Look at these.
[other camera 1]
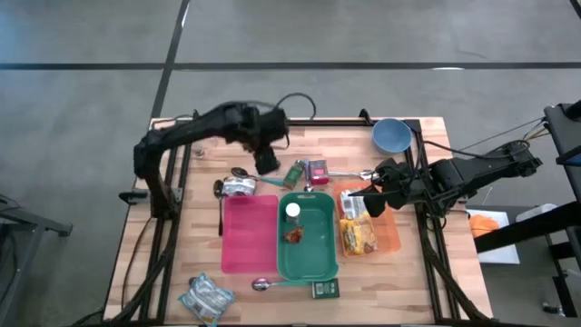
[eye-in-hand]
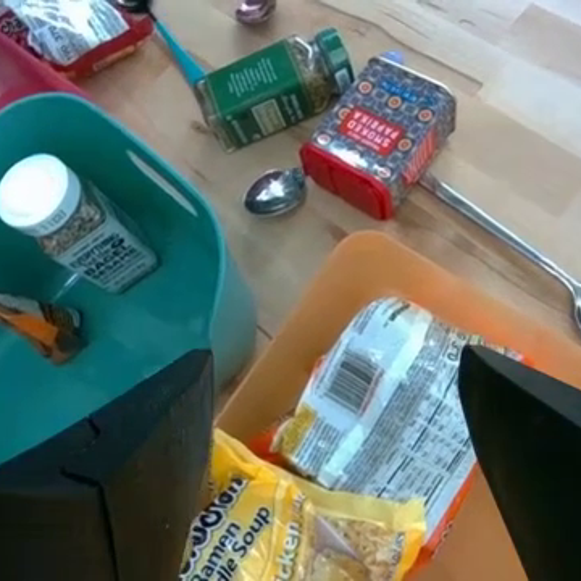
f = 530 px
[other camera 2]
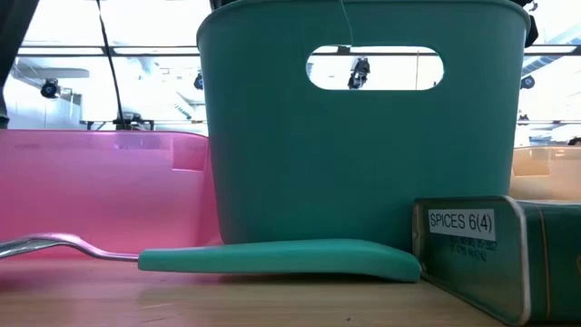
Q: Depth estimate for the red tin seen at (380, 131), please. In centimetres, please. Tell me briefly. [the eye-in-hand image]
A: Its depth is about 32.4 centimetres.
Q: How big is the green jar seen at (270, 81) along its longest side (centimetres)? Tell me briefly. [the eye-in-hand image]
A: close to 10.6 centimetres
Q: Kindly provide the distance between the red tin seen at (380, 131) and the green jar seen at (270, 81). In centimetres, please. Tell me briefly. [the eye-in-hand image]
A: They're about 8.7 centimetres apart.
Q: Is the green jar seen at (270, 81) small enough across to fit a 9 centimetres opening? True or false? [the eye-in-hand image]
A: True.
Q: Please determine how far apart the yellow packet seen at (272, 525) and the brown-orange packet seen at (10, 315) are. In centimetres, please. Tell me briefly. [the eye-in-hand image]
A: About 18.6 centimetres apart.
